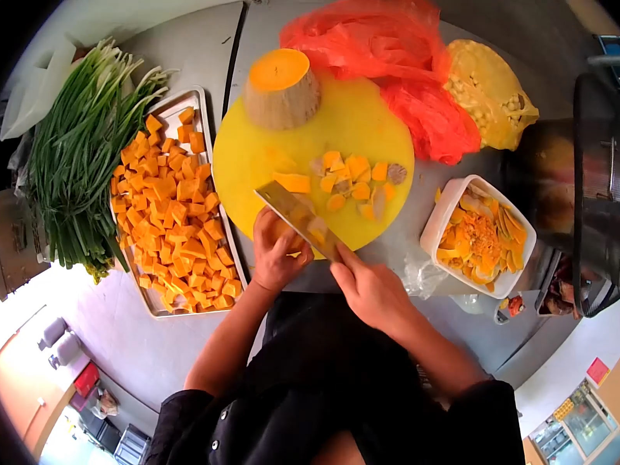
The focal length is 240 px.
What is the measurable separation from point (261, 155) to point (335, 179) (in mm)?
154

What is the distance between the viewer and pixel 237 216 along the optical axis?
0.49 m

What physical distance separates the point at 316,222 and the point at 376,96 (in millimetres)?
303

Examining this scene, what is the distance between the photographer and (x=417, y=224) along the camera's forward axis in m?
0.52

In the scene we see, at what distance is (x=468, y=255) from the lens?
1.404 feet

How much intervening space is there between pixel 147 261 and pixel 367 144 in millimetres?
602

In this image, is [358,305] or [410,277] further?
[410,277]

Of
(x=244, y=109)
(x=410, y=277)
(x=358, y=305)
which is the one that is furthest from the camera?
(x=410, y=277)

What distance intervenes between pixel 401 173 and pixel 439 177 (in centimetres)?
19.8

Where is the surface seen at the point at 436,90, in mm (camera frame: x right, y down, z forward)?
(247, -297, 373)

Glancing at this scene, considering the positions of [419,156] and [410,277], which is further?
[410,277]

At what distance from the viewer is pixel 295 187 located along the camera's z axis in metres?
0.47

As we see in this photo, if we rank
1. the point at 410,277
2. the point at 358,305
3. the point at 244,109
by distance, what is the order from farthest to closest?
the point at 410,277 > the point at 244,109 > the point at 358,305

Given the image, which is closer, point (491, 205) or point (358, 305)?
point (358, 305)

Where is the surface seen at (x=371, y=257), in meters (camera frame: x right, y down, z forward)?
(0.146, 0.058, 0.552)

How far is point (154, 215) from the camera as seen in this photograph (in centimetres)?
47.4

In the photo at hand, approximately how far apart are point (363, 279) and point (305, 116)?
316 millimetres

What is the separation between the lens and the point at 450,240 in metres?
0.45

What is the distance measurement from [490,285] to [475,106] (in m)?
0.47

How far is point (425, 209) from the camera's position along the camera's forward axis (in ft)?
1.73

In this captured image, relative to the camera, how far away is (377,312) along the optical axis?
0.29 m

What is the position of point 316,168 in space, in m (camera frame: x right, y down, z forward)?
(0.012, -0.124, 0.457)

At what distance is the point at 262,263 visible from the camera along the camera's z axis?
39.1cm
